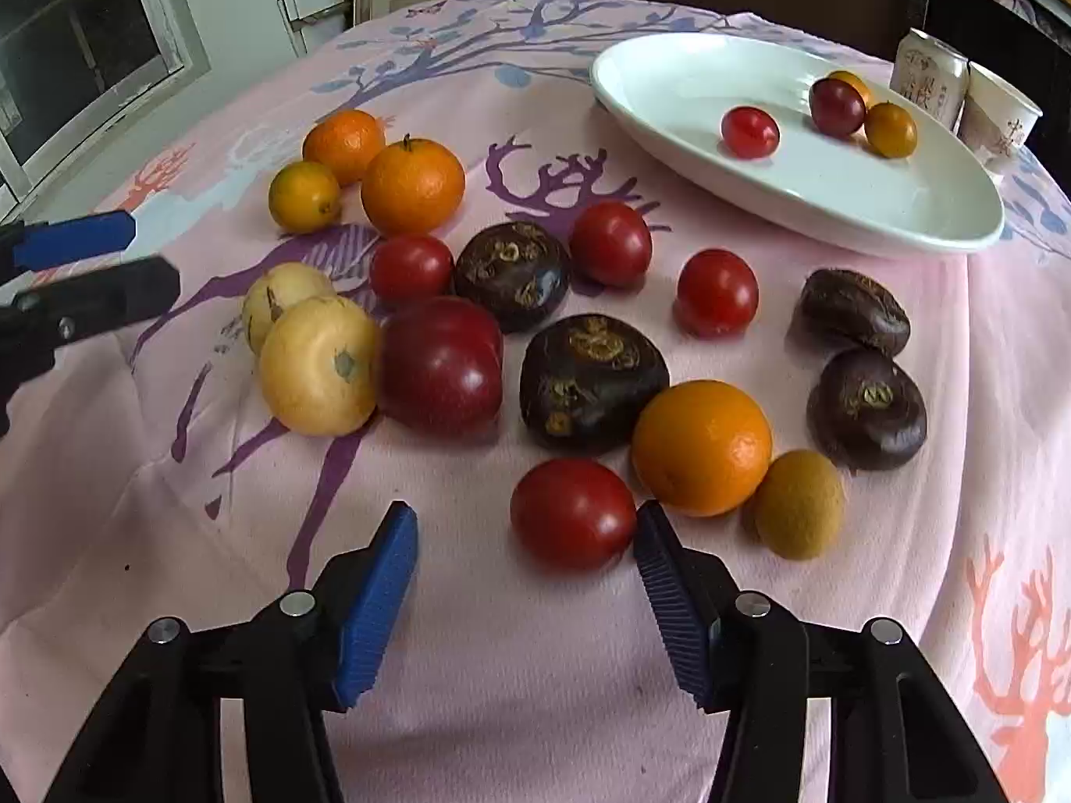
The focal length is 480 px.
1. Grasp planning: width of the small red tomato at pixel 574,514 in centimeters?
2.9
2. Distance of the small red tomato at pixel 574,514 from the lens in centimeters?
10.4
